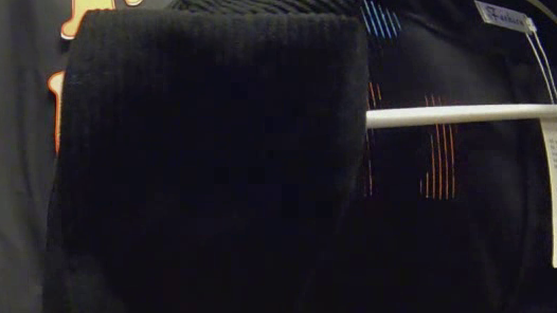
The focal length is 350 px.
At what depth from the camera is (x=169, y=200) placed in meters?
0.113

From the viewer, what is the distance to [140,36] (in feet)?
0.310

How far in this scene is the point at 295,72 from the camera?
11.9cm

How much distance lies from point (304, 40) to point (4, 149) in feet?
2.673

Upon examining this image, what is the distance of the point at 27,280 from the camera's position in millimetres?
609

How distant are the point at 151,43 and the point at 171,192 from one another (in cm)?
5.8

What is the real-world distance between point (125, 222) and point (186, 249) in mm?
27

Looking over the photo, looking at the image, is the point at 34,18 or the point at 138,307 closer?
the point at 138,307

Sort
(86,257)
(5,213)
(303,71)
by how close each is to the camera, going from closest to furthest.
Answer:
(86,257) → (303,71) → (5,213)

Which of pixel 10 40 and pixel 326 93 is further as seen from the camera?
pixel 10 40

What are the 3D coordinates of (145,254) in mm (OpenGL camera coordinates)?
(-46, -41, -111)

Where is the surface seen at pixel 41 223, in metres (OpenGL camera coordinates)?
(-0.544, -0.182, -0.635)

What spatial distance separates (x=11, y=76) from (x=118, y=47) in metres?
0.820

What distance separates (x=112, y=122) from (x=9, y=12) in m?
0.938

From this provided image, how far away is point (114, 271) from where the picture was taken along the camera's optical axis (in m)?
0.103

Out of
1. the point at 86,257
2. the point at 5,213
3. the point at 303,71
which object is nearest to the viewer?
the point at 86,257

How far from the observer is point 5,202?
601 millimetres

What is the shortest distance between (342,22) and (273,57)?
0.035 metres

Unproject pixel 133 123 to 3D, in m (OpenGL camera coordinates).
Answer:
(-0.045, 0.013, -0.100)

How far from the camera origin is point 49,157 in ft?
2.073

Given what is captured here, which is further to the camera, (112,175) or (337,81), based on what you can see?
(337,81)

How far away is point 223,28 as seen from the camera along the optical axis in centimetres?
10.5

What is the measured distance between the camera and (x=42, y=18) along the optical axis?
64.2 centimetres
